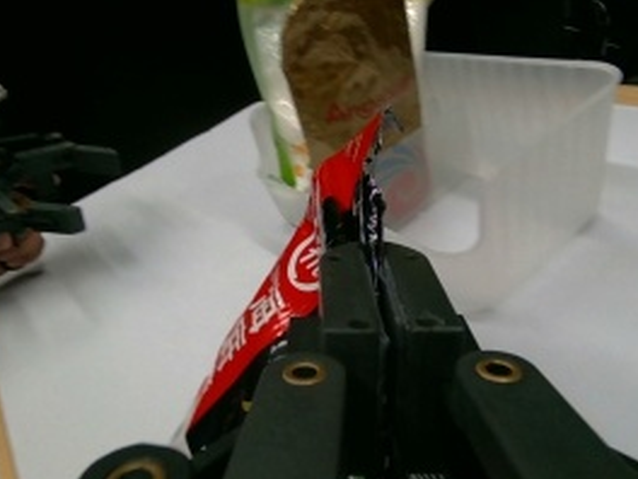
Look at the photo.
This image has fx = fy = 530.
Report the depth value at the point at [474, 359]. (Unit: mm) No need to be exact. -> Its depth is about 72 millimetres.
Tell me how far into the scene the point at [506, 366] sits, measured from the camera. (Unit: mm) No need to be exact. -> Close to 70 millimetres.
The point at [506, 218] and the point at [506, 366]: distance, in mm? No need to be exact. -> Around 202 millimetres.
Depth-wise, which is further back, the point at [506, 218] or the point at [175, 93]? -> The farther one is the point at [175, 93].
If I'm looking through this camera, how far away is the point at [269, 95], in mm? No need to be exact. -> Looks like 396 millimetres.
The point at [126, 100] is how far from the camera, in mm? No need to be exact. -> Somewhere near 1330 millimetres.
